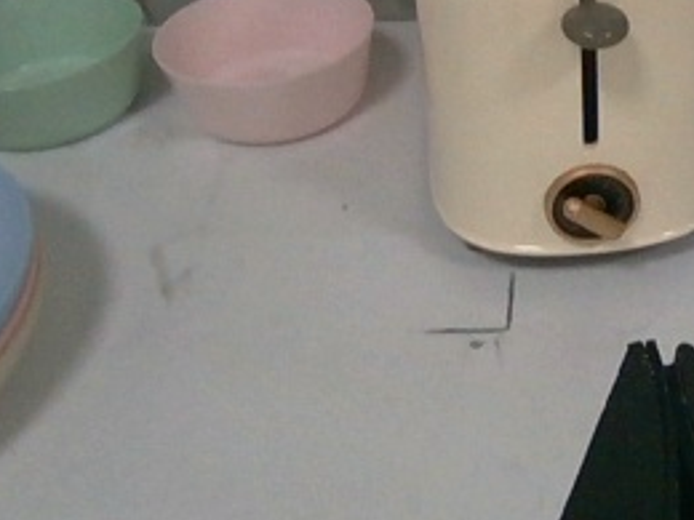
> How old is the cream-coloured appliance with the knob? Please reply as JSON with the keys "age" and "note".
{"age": null, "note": "The photo can't show how old it is."}
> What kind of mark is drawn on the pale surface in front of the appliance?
Two thin dark lines meet at a corner, like a backwards L.
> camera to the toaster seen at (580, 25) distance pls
around 36.4 cm
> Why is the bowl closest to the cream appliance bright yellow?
It's pink, not yellow.
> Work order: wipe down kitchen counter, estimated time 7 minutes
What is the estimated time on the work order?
7 minutes
